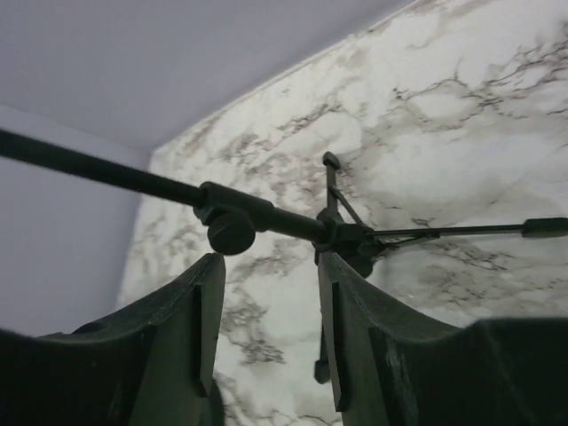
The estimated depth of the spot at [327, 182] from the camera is 0.319m.
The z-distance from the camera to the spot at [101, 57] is 0.497m.
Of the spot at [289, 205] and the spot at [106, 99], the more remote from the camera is the spot at [106, 99].
